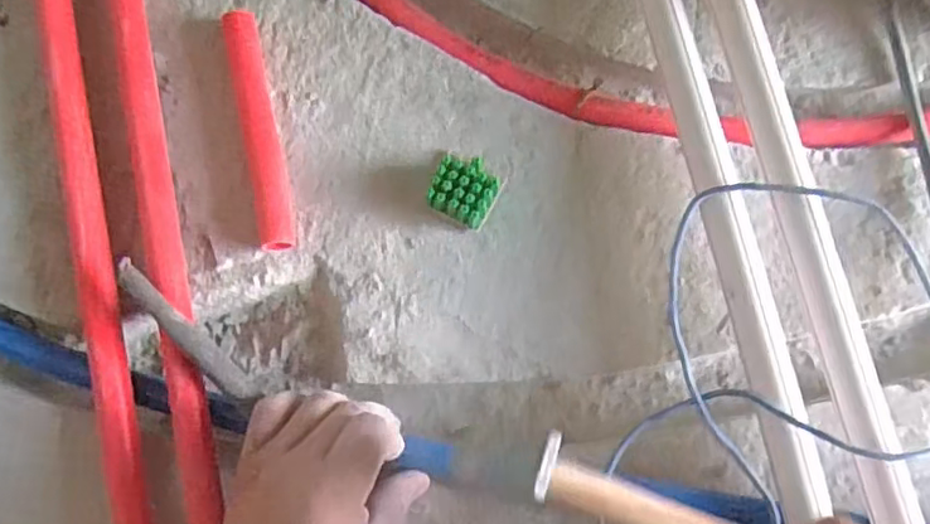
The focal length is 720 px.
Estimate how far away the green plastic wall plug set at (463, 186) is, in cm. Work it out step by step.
Edge pixels: (479, 157), (449, 218)
Real size ~ 4.2 cm
Size in the image = sqrt((479 - 449)**2 + (218 - 157)**2) = 68 px
Depth = focal length * real size / size in the image = 720 * 4.2 / 68 = 44.5 cm
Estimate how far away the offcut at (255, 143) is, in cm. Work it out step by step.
Edge pixels: (239, 10), (281, 249)
Real size ~ 15.1 cm
Size in the image = sqrt((281 - 239)**2 + (249 - 10)**2) = 243 px
Depth = focal length * real size / size in the image = 720 * 15.1 / 243 = 44.7 cm
